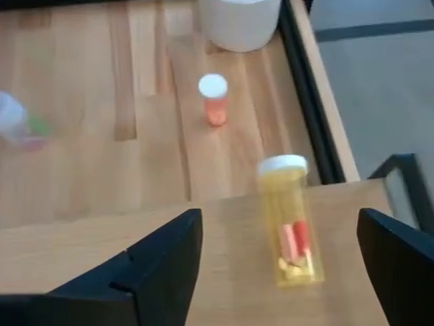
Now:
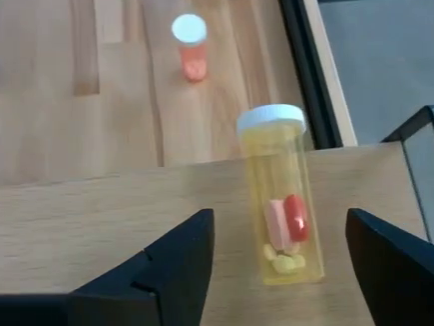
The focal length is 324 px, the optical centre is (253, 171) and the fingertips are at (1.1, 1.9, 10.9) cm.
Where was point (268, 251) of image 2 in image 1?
[281, 263]
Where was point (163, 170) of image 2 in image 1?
[189, 204]
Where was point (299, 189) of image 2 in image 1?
[304, 217]
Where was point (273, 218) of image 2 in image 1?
[285, 238]
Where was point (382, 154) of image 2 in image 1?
[369, 188]
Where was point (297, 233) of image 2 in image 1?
[304, 249]
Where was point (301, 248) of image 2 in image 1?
[307, 260]
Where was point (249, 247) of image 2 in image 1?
[267, 261]
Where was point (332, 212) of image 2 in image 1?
[331, 233]
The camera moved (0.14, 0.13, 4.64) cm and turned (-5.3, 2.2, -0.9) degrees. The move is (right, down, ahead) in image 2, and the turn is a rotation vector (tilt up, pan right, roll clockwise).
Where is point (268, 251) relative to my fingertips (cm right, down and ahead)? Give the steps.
Same point in image 1: (281, 263)
Lens distortion: small
With the camera's turn undone = (281, 263) rotated by (5.3, -2.2, 0.9) degrees = (267, 231)
Shift in y = 231 - 251 = -20 px
Pixels from centre = 231 - 171 = 60 px
Depth = (focal length × move down - pixels from centre × move ahead) / shift = (324 × 0.13 - 60 × 4.64) / (-20) = (42.12 - 278.4) / (-20) = -236.28 / (-20) = 11.8 cm
Right of the camera = (x - centre x) × depth / focal length = (268 - 253) × 11.8 / 324 = 0.5 cm
Down from the camera = (y - centre y) × depth / focal length = (251 - 171) × 11.8 / 324 = 2.9 cm
From the fingertips = (right, down, depth) - fingertips = (0.5, 2.9, 11.8) - (1.1, 1.9, 10.9) = (-0.6, 1.0, 0.9) cm
Would the fingertips close on that exact spot? maybe
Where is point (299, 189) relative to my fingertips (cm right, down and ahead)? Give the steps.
Same point in image 1: (304, 217)
Lens distortion: small
With the camera's turn undone = (304, 217) rotated by (5.3, -2.2, 0.9) degrees = (290, 187)
Shift in x = 290 - 299 = -9 px, too small to triangulate
Depth ≈ 13.2 cm
Right of the camera = (x - centre x) × depth / focal length = (299 - 253) × 13.2 / 324 = 1.9 cm
Down from the camera = (y - centre y) × depth / focal length = (189 - 171) × 13.2 / 324 = 0.7 cm
From the fingertips = (right, down, depth) - fingertips = (1.9, 0.7, 13.2) - (1.1, 1.9, 10.9) = (0.8, -1.2, 2.3) cm
Would the fingertips close on that exact spot? no
